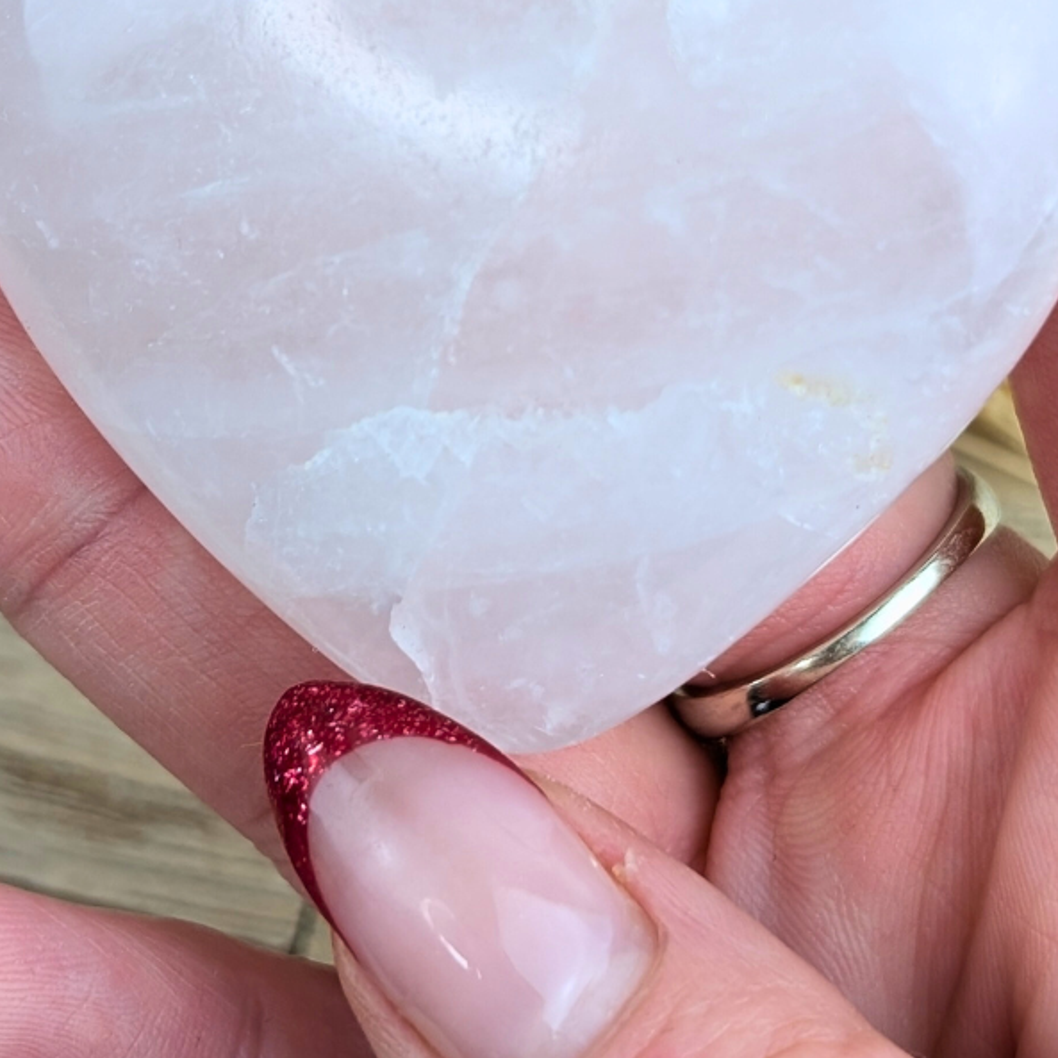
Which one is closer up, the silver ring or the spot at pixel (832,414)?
the spot at pixel (832,414)

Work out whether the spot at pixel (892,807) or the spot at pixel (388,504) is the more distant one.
the spot at pixel (892,807)

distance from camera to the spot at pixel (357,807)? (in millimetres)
~125 mm

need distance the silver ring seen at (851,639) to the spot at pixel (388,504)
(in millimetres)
~41 mm

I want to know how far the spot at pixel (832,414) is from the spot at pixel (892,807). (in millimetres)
~35 mm

